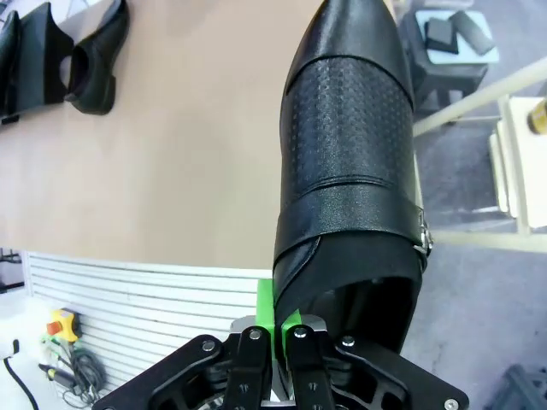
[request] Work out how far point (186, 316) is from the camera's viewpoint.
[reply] approx. 65.2 centimeters
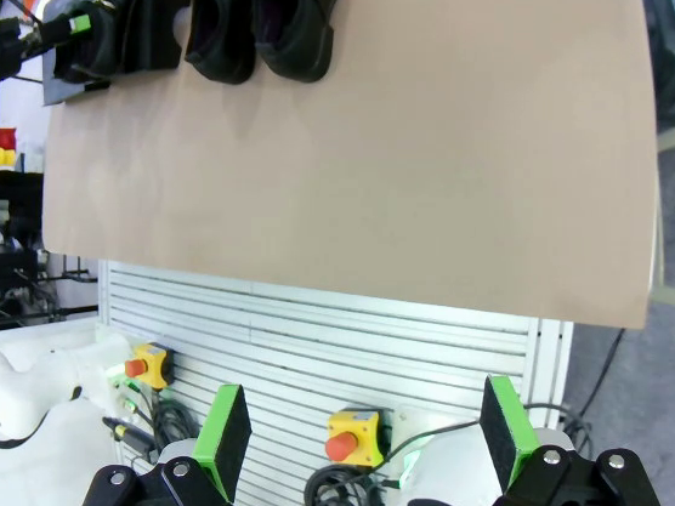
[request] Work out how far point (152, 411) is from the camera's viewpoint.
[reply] approx. 90.5 centimeters
